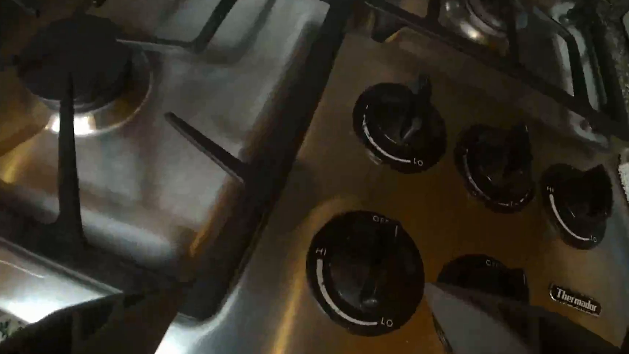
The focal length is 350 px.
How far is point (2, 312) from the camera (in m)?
0.153
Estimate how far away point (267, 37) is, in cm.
26.7
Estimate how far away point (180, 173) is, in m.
0.215
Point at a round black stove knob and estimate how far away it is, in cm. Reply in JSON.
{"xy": [364, 261], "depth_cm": 18.7}
